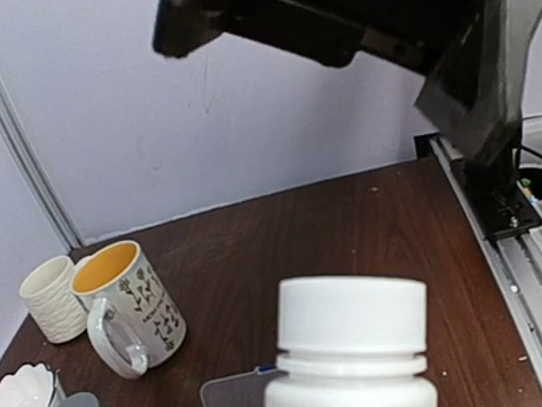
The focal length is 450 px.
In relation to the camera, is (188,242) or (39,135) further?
(39,135)

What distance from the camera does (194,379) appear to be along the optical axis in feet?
1.418

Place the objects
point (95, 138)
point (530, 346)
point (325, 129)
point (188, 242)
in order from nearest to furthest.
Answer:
point (530, 346) → point (188, 242) → point (325, 129) → point (95, 138)

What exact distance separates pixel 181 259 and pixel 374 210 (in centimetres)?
28.8

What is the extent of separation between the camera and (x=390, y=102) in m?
0.711

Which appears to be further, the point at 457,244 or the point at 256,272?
the point at 256,272

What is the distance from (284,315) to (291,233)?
0.531m

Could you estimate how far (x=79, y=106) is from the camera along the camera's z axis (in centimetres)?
77.3

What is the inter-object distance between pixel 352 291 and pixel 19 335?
735 mm

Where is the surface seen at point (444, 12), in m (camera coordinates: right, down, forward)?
(0.059, -0.069, 0.142)

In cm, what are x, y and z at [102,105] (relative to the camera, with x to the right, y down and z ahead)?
(-30.5, -17.9, 76.8)

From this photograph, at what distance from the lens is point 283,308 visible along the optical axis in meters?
0.081

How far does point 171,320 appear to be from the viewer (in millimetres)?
471

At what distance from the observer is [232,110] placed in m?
0.749

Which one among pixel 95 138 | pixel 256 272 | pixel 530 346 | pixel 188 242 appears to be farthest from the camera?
pixel 95 138

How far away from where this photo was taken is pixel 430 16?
0.474ft

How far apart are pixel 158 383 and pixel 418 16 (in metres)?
0.429

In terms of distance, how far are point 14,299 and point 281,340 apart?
0.792 meters

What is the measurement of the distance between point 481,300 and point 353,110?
423 mm

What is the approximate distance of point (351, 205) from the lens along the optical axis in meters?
0.622

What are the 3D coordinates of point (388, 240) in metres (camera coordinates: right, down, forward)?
(0.140, 0.043, 0.523)

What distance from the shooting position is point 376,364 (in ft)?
0.227

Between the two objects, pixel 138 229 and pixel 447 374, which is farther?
pixel 138 229
